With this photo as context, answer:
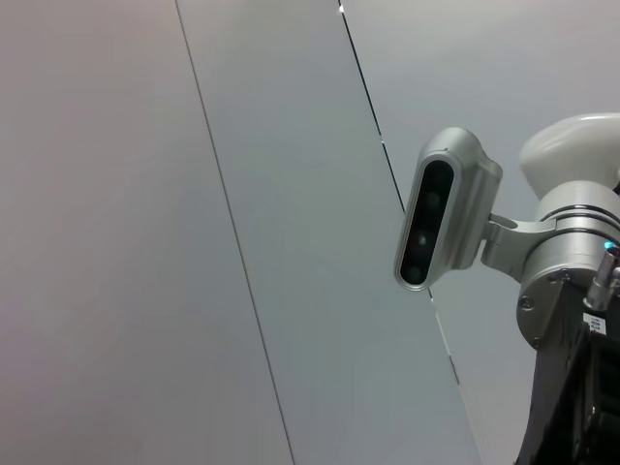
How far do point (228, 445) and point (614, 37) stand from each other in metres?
0.69

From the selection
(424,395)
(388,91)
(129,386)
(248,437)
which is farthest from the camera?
(388,91)

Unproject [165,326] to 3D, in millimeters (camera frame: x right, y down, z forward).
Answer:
(-120, 80, 515)

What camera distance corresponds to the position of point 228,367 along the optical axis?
0.56 metres

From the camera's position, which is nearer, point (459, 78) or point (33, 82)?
point (33, 82)

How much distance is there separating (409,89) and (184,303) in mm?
565

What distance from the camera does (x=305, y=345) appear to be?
65.9cm

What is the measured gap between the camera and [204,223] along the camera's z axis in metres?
0.60

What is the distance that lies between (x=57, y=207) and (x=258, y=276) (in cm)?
23.0

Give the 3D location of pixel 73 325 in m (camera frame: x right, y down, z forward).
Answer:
(-0.174, 0.068, 0.448)

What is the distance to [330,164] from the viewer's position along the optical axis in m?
0.83

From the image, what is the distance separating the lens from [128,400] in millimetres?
464

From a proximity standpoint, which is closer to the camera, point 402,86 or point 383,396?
point 383,396

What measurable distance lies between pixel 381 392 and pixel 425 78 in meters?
0.48

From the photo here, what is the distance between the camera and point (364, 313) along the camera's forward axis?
776 millimetres

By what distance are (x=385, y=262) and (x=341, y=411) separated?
0.27 meters

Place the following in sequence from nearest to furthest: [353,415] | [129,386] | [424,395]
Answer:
[129,386] < [353,415] < [424,395]

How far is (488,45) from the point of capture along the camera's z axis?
86.3cm

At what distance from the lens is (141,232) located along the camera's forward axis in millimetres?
529

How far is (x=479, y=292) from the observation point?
89.4 centimetres

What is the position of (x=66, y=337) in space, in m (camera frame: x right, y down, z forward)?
(-0.175, 0.076, 0.440)

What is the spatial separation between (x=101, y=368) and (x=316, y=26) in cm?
66.2

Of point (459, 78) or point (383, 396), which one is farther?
point (459, 78)
